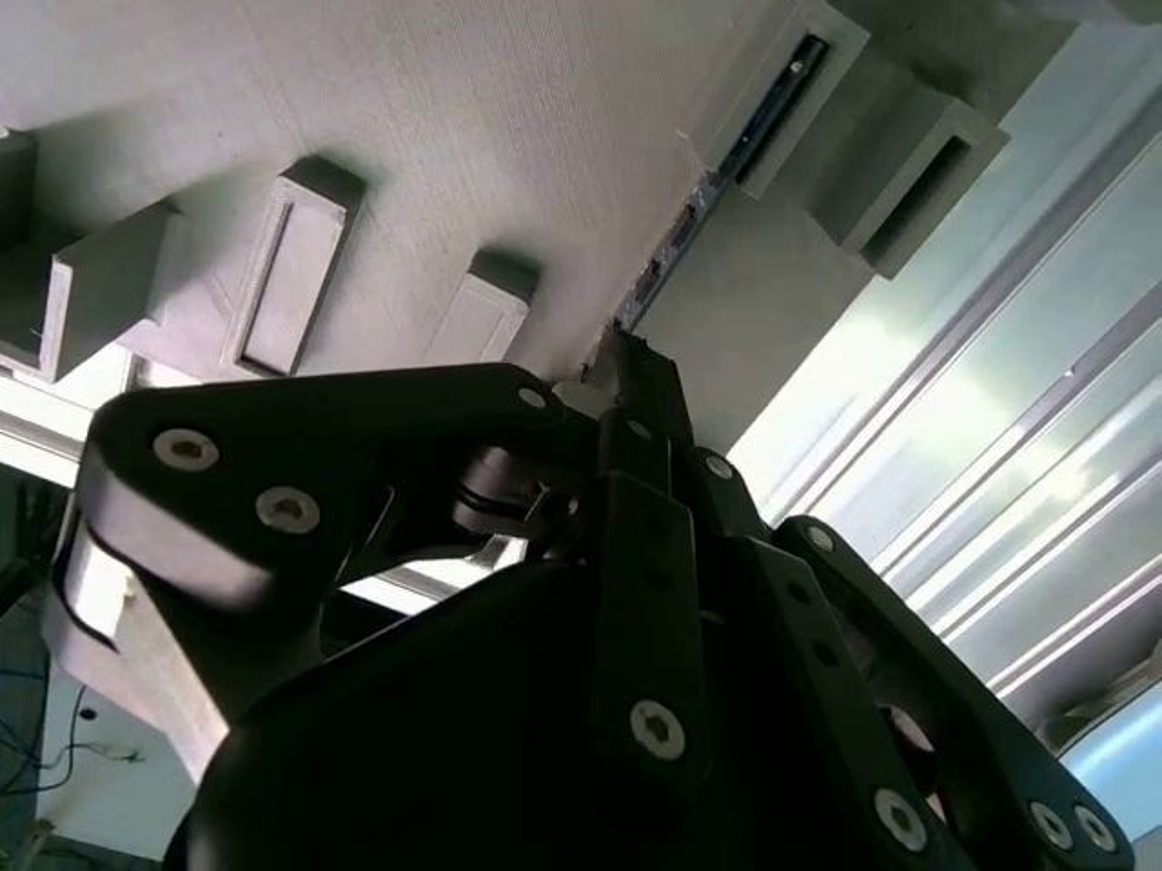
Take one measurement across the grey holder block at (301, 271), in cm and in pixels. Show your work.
Physical size ≈ 1.8 cm
Edge pixels: (254, 254), (328, 282)
Size in the image = √((328 - 254)² + (282 - 254)²) = 79 px
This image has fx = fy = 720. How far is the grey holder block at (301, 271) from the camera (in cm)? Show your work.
Distance from the camera = focal length × physical size / size in the image = 720 × 1.8 / 79 = 16.4 cm
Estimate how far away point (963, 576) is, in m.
0.243
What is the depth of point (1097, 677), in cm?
26.6
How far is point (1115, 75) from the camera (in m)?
0.159
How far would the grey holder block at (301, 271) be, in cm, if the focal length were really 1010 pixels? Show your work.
Distance from the camera = focal length × physical size / size in the image = 1010 × 1.8 / 79 = 23.0 cm
